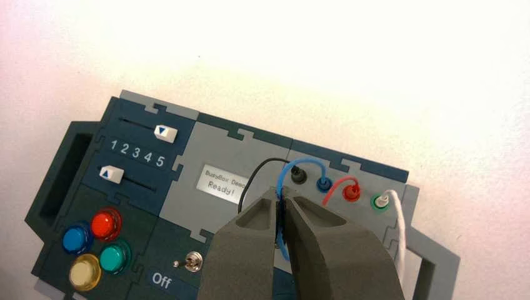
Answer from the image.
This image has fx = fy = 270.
the small display at pixel (220, 181) measured width: 25 mm
object length the small display at pixel (220, 181): 45 mm
the small display at pixel (220, 181) camera range: 248 mm
